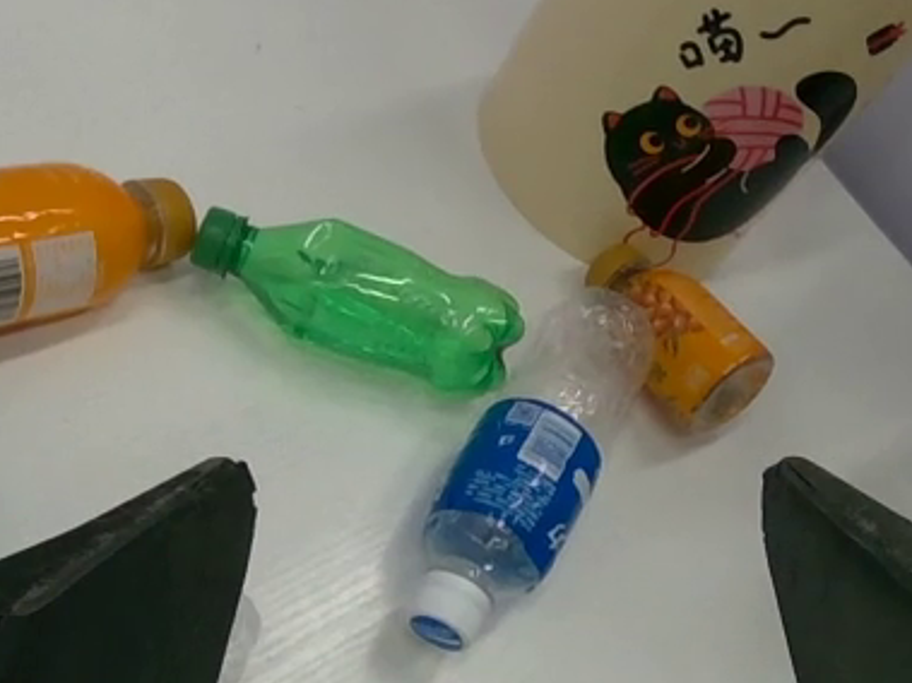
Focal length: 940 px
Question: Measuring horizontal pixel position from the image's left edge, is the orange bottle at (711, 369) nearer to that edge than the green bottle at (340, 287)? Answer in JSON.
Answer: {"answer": "no"}

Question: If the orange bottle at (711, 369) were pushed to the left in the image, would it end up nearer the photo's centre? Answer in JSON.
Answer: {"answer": "yes"}

